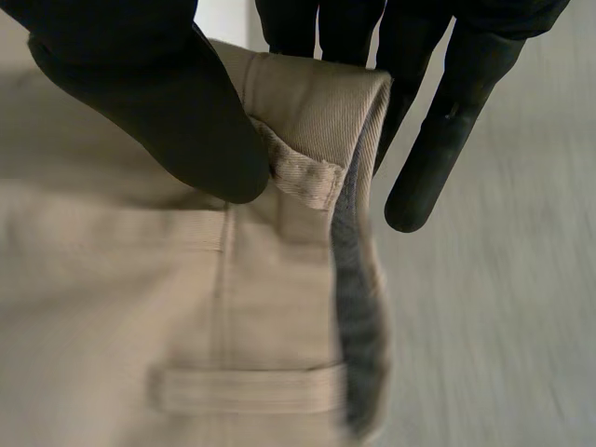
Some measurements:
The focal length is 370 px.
Comparing the surface at (494, 334) and the surface at (446, 149), the smaller distance from the camera belongs to the surface at (446, 149).
The distance between the lens and the surface at (566, 78) is 55 centimetres.
The picture puts the surface at (536, 261) at a depth of 52 centimetres.
The surface at (535, 250) appears at a camera distance of 53 centimetres.
The surface at (562, 39) has a depth from the camera of 56 centimetres.
The surface at (538, 344) is at a depth of 51 centimetres.
The surface at (538, 344) and the surface at (536, 261) are 12 centimetres apart.
